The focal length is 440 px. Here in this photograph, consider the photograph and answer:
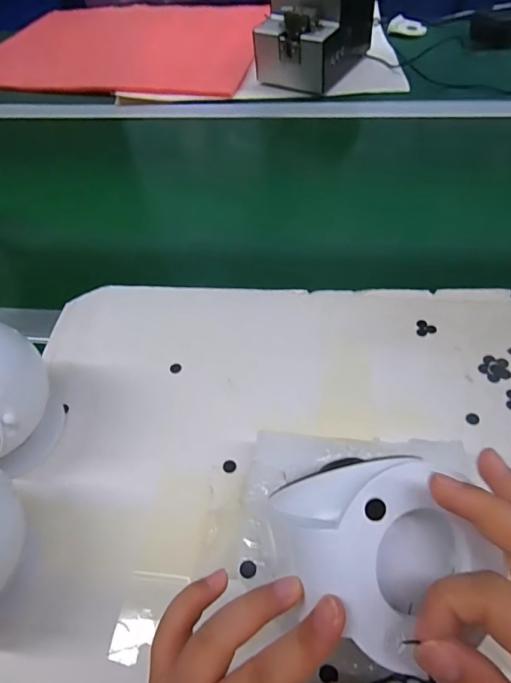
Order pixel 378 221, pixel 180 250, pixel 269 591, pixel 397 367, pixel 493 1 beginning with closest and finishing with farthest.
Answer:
pixel 269 591, pixel 397 367, pixel 493 1, pixel 378 221, pixel 180 250

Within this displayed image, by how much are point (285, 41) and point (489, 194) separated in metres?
0.611

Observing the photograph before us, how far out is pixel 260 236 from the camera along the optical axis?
1.390 meters

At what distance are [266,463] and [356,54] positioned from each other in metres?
0.781

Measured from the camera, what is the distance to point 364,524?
0.187m

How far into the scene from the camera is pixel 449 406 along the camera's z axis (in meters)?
0.361

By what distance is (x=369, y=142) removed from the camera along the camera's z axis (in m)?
1.167

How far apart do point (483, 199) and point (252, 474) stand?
99.7cm

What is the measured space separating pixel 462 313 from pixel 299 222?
0.990 m

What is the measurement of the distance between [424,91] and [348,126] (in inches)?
19.06

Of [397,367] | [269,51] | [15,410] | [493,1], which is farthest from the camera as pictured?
[493,1]

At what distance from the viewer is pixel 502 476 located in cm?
18.3

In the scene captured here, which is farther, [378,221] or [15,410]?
[378,221]

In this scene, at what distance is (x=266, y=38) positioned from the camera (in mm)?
697

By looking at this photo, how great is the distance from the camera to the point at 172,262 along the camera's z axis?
1433 millimetres

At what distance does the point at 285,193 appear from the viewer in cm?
131.4

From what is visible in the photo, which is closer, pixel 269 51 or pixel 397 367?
pixel 397 367

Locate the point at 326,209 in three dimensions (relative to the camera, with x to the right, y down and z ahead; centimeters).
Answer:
(21.0, -38.5, 128.6)

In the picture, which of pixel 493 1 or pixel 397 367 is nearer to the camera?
pixel 397 367

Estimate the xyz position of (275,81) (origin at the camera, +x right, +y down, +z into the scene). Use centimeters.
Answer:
(3.4, -43.2, 73.7)

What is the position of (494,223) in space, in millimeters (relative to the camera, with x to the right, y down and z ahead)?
(557, -274, 1006)

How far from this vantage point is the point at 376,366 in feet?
1.280

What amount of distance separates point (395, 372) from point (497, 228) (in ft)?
2.648
